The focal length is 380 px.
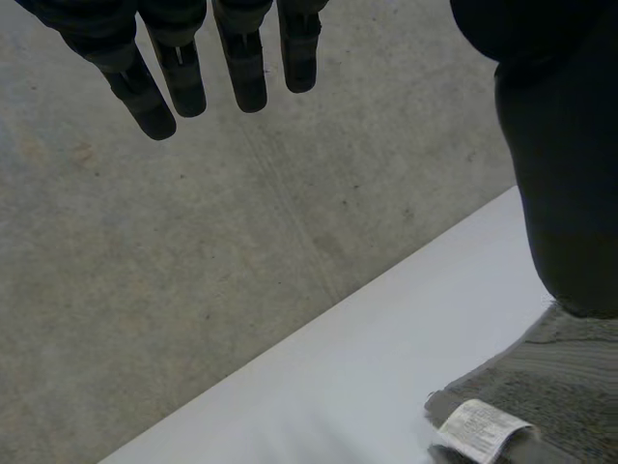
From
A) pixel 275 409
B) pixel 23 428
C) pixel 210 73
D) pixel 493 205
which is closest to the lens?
pixel 275 409

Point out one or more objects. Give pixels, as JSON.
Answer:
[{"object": "white label", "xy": [478, 425]}]

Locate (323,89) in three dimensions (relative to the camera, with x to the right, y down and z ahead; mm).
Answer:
(24, -270, 701)

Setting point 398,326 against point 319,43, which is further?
point 319,43

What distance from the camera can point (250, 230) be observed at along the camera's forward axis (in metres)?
0.640

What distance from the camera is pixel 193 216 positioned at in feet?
2.002

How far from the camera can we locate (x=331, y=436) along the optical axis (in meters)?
0.349

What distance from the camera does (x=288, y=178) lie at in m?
0.668

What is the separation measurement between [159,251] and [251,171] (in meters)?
0.199

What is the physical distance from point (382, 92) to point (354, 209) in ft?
0.798

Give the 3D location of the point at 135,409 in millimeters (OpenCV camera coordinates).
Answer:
(-262, 262, 566)

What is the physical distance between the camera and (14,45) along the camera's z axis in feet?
1.775

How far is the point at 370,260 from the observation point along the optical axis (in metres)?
0.713

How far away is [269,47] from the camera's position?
2.200ft

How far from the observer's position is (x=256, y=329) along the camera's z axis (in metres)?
0.633

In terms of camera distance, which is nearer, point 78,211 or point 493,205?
point 78,211

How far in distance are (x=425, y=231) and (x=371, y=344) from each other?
0.355m

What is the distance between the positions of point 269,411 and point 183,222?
317mm
